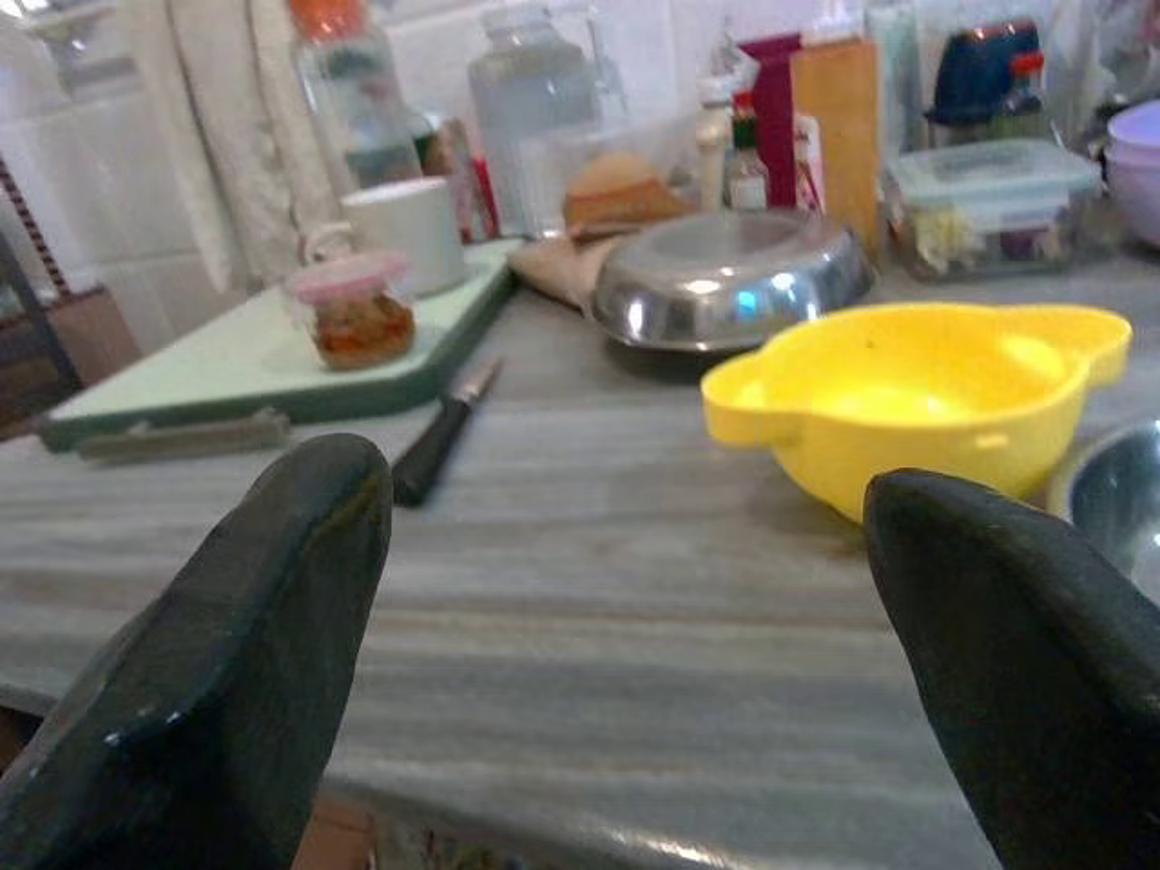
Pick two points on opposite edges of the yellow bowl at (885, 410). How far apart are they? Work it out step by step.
True span ≈ 13.2 cm
Edges: (715, 438), (1123, 372)
Apparent span = sqrt((1123 - 715)^2 + (438 - 372)^2) = 413 px
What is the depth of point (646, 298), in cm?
40.1
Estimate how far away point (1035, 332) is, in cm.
26.3
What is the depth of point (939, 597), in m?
0.084
